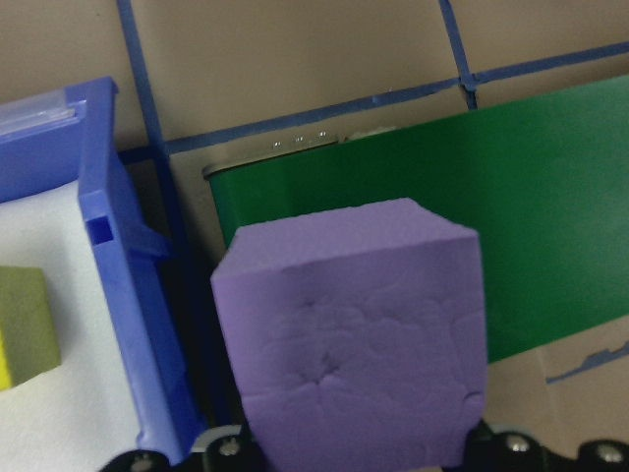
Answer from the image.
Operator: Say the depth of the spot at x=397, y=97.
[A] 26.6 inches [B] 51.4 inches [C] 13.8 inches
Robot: C
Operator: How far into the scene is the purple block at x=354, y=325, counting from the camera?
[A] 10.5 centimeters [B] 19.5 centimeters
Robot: A
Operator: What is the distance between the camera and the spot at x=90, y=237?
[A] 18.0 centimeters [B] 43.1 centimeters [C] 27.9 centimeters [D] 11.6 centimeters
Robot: A
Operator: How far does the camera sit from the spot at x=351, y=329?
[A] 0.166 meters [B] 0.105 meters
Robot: B
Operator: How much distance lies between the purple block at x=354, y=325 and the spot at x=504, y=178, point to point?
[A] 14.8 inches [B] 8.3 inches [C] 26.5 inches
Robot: B
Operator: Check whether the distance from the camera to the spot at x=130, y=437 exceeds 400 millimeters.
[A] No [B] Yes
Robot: A
